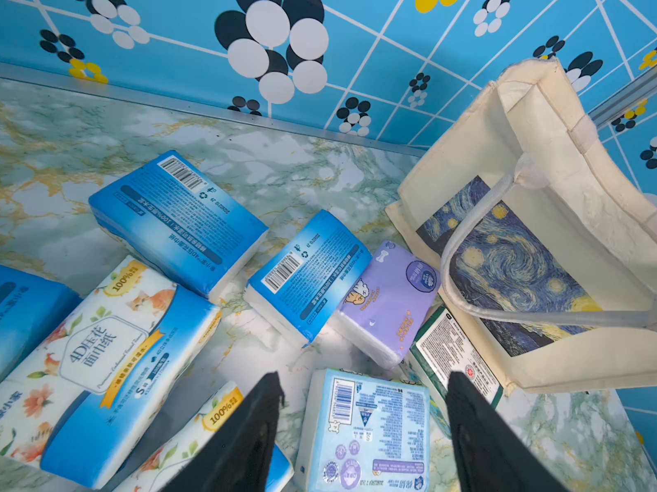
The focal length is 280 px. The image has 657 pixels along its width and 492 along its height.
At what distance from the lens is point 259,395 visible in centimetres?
8.8

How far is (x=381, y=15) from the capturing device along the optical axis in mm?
373

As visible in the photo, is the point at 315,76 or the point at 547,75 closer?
the point at 547,75

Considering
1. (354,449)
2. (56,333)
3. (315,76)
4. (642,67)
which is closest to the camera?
(56,333)

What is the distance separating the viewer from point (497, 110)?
0.247m

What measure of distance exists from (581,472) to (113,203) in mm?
757

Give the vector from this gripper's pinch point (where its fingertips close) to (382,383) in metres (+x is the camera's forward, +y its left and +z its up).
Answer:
(0.220, -0.052, -0.101)

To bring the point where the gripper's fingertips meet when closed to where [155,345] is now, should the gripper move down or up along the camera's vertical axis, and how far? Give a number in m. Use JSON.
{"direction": "down", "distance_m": 0.029}

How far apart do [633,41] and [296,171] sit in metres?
0.679

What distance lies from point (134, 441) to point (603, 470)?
28.10 inches

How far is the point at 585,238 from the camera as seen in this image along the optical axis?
0.249m

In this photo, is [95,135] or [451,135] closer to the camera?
[451,135]

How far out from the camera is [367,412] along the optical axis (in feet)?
0.980

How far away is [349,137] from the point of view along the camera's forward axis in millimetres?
549

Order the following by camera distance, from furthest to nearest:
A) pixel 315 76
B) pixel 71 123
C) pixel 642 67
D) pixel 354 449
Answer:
pixel 642 67 > pixel 315 76 > pixel 71 123 > pixel 354 449

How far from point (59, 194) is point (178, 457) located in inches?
11.03

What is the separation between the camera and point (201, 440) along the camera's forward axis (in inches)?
9.21

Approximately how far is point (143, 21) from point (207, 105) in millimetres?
111

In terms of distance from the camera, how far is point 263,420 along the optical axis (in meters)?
0.089

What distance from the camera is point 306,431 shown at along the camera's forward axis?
30.2cm

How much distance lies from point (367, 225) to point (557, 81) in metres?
0.311

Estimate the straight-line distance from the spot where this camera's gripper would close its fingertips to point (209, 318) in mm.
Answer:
210

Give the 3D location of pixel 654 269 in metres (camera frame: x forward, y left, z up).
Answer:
(0.302, -0.409, -0.029)

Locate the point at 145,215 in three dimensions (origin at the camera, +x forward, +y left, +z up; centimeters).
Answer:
(28.0, 17.0, 2.9)

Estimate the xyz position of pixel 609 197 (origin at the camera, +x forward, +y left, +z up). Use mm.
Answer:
(321, -371, 60)

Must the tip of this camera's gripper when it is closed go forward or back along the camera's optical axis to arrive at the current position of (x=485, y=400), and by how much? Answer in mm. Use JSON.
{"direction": "back", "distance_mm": 26}
